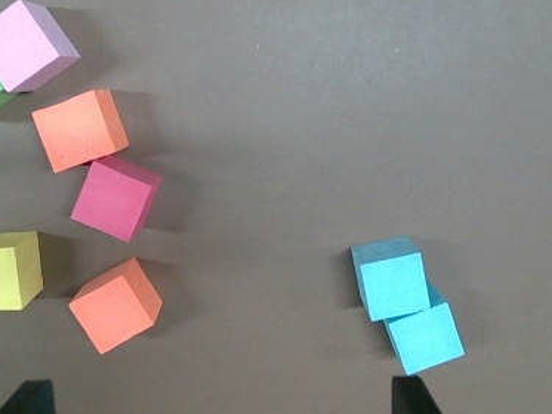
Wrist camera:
### Camera distance of pixel x=125, y=179? Reply in plain English.
Its depth is about 522 mm.

### So how far away from us is pixel x=429, y=346 in this picture? Reply in plain English.
571 mm from the camera.

### Depth reading at pixel x=252, y=238? Reply in plain English.
That's 600 mm.

### Tell me how far into the scene pixel x=182, y=302 sits, measured from the camera. Reply in plain English.
It's 614 mm away.

### dist pixel x=499, y=185 to pixel x=252, y=238? Reply in plain English.
It comes to 261 mm.

### what is distance of pixel x=499, y=185 to the camera
Reply in plain English.
Approximately 593 mm.

### distance camera pixel x=185, y=203
Reply in plain English.
590 mm, roughly.

